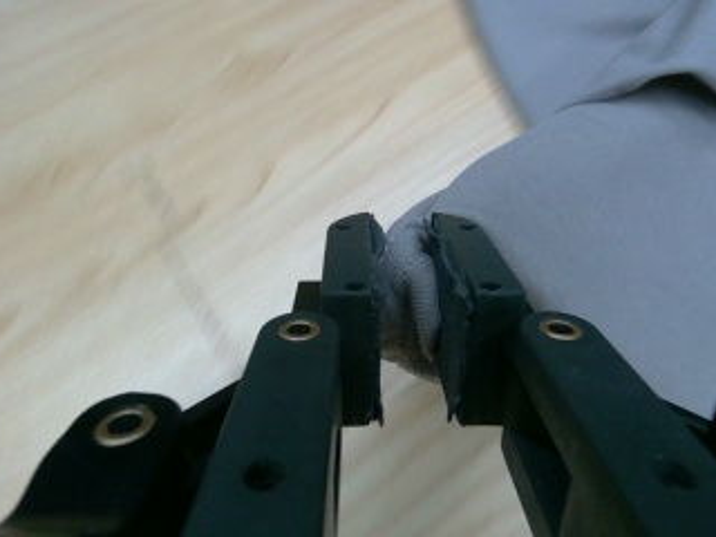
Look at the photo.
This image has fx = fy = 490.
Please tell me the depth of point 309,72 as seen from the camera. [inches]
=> 9.6 inches.
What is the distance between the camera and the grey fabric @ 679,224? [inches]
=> 7.4 inches.
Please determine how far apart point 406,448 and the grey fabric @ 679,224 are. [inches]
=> 5.5 inches.
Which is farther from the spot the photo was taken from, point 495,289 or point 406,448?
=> Point 406,448.
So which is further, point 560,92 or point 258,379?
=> Point 560,92.
